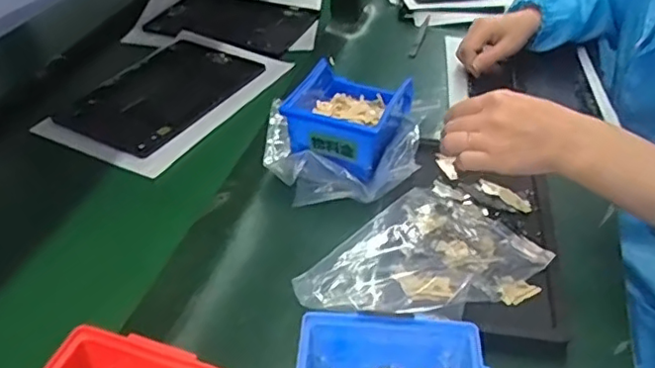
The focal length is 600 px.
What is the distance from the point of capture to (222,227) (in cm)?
57.8

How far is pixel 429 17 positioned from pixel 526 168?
46.1 cm

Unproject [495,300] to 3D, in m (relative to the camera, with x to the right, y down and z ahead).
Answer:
(0.138, 0.096, 0.493)

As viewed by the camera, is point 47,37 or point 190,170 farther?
point 47,37

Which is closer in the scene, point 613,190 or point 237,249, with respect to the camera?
point 613,190

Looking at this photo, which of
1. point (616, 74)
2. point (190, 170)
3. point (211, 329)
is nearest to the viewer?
point (211, 329)

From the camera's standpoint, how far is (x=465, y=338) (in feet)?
1.338

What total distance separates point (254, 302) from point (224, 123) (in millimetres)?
244

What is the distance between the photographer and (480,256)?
1.714 feet

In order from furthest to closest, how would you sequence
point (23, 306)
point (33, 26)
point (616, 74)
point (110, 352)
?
point (33, 26) > point (616, 74) > point (23, 306) > point (110, 352)

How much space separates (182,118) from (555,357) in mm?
477

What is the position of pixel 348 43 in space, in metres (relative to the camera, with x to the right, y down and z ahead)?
(0.030, -0.201, 0.853)

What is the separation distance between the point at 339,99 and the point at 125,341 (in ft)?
1.223

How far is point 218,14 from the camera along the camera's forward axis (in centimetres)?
92.8

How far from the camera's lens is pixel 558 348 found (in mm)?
459

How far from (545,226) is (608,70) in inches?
13.25

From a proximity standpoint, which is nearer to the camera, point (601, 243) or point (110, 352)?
point (110, 352)

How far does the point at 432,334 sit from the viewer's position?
1.364ft

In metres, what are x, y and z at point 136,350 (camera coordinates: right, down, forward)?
(-0.126, 0.110, 0.396)

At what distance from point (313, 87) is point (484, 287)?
298 millimetres

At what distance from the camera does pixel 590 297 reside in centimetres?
50.5

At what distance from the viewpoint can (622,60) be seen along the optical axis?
744 millimetres

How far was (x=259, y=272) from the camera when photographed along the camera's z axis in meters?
0.543
